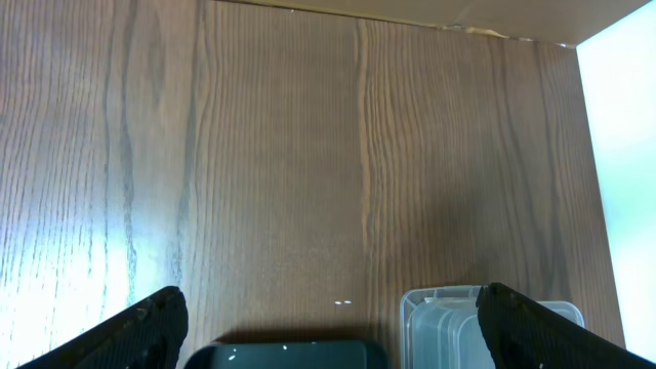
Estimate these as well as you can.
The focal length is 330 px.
**Estimate depth: the surface at (429, 338). Answer in millimetres.**
roughly 342 mm

**please estimate depth for the surface at (416, 190)
Answer in millimetres.**
roughly 404 mm

**Is the surface at (199, 139) at less than 600 mm from the camera? True or false?**
true

**How far back from the lens is the surface at (477, 275) (millimetres)?**
roughly 401 mm

**So how far away from us is the surface at (276, 345) in this picture (millimetres)?**
roughly 334 mm

**How far away does the surface at (543, 172) sit from the point where this was shot (millimetres)?**
roughly 449 mm

